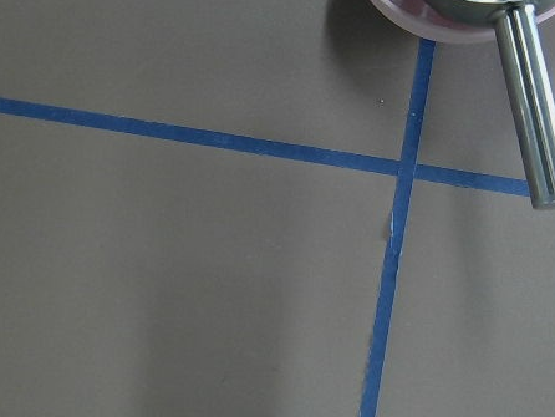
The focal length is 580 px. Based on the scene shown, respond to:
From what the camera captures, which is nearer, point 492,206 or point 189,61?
point 492,206

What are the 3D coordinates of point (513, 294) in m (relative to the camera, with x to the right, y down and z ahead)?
(0.148, 0.054, 0.354)

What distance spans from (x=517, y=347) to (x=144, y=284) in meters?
0.239

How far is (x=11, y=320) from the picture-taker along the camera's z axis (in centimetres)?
38.4

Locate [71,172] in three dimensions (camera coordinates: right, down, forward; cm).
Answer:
(-13.4, -2.4, 38.5)

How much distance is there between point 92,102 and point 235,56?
9.9cm

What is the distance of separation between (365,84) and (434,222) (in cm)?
10.0

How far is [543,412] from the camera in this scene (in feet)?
1.144

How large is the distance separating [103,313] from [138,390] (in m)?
0.054

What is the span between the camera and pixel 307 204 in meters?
0.369

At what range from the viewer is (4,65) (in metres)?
0.393

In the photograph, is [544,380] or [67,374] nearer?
[544,380]

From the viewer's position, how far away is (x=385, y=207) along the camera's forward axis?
36.4cm

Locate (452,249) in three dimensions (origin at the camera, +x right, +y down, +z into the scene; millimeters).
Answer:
(111, 26, 359)

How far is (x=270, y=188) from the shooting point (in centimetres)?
37.2

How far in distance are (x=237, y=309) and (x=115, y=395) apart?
9.5cm

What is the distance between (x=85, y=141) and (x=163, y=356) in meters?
0.149

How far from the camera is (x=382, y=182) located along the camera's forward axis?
365 mm

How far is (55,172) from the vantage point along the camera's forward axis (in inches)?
15.20

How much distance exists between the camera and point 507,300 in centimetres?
35.4
